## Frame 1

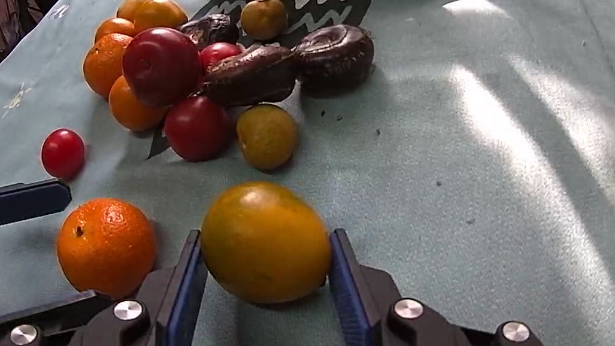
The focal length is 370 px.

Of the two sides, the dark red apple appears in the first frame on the left.
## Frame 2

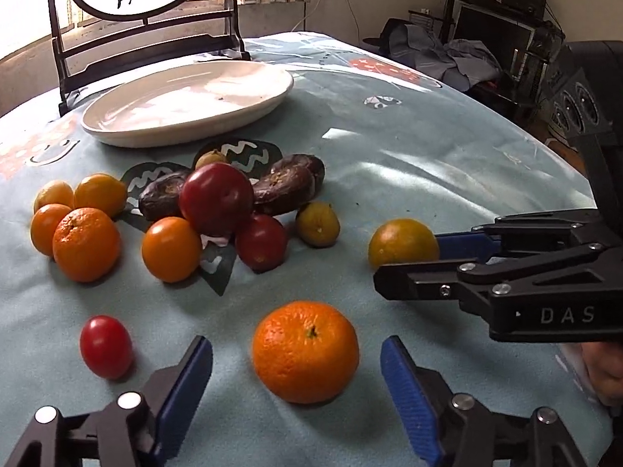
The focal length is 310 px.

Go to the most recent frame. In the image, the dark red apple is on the left.
